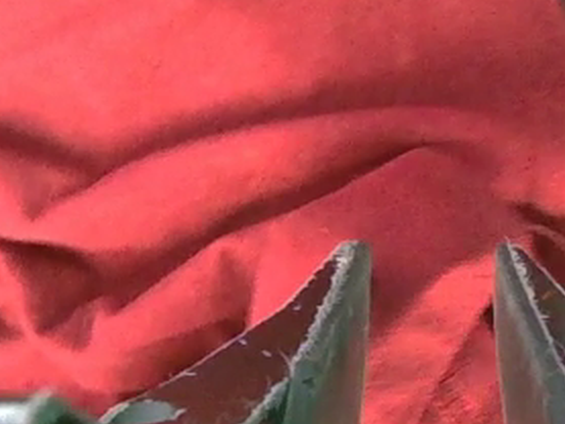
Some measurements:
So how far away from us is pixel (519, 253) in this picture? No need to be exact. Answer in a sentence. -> Along the camera's viewing axis, pixel (519, 253) is 0.14 metres out.
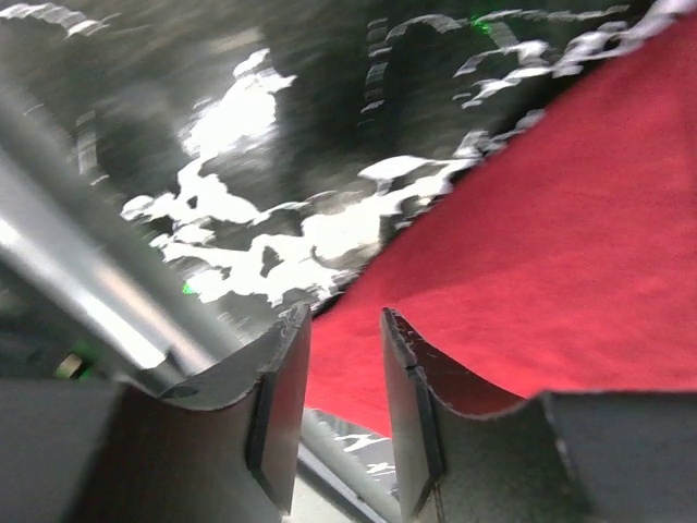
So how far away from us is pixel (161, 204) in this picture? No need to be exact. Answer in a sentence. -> Along the camera's viewing axis, pixel (161, 204) is 0.13 metres out.
